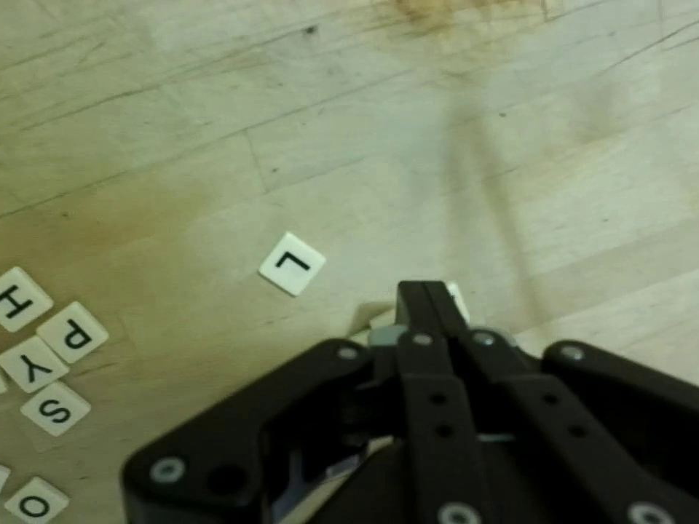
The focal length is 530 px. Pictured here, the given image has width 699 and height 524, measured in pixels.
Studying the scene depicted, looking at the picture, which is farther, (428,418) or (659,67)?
(659,67)

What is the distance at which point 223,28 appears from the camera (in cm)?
16.9

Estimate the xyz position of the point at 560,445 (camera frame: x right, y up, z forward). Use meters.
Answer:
(0.033, -0.029, 0.087)

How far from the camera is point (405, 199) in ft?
0.659

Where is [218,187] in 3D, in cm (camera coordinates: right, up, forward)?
(-4.6, 2.6, 18.7)

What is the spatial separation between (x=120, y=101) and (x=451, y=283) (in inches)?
5.46

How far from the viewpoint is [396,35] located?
0.179 metres

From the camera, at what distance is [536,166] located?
0.206m

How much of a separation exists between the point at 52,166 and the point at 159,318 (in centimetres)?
6.6

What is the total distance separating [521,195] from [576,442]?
0.136 metres

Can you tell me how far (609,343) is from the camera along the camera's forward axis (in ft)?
0.794

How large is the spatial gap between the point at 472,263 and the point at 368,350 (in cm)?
10.5

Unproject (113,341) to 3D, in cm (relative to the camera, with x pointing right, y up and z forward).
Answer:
(-9.1, -3.1, 20.1)

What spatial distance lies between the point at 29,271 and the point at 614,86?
0.221 metres

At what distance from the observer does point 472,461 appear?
80mm

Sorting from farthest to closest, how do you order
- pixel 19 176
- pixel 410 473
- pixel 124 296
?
pixel 124 296 → pixel 19 176 → pixel 410 473

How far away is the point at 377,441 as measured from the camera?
0.130 m

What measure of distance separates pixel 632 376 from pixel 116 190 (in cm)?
16.2

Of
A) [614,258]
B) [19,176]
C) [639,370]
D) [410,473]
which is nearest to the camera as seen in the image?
[410,473]

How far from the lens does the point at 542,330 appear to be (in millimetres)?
233

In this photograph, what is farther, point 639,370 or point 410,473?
point 639,370

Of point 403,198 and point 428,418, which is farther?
point 403,198

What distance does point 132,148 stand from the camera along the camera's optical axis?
17.7 centimetres
